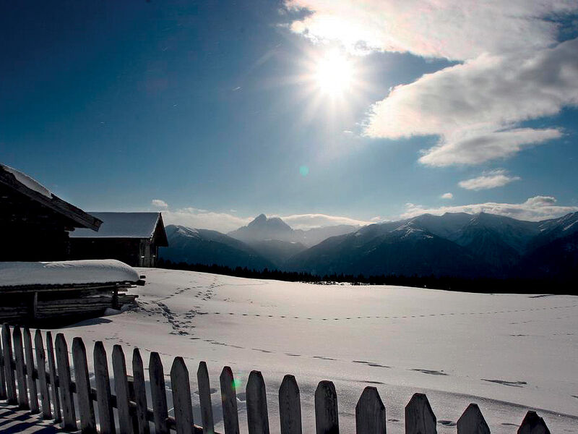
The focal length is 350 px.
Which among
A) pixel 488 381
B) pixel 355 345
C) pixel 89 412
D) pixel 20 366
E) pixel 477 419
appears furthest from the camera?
pixel 355 345

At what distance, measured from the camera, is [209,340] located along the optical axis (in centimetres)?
901

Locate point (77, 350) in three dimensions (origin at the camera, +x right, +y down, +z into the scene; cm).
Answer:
(-218, 138, 363)

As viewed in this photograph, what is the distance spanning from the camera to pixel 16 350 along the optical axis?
171 inches

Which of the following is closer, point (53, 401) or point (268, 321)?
point (53, 401)

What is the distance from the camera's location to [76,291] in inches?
450

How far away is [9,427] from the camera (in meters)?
3.70

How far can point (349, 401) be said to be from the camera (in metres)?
3.82

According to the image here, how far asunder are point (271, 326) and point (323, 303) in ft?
23.2

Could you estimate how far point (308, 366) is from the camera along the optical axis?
5910 mm

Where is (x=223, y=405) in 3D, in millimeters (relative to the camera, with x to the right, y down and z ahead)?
(-495, 1426, 2660)

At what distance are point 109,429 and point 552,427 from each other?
4.48 meters

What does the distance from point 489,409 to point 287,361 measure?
3.38 m

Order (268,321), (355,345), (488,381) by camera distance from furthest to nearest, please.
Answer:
(268,321) > (355,345) > (488,381)

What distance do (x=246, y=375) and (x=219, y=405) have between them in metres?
1.05

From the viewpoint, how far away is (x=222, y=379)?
266 cm

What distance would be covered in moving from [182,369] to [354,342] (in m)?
6.94

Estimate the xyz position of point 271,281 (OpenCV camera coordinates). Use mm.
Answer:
(-1587, 5734, 31484)

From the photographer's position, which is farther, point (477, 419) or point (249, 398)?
point (249, 398)

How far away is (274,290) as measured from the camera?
74.3ft

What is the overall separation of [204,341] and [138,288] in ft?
27.1

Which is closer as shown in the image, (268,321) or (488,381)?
(488,381)

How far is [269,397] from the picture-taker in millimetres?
3857
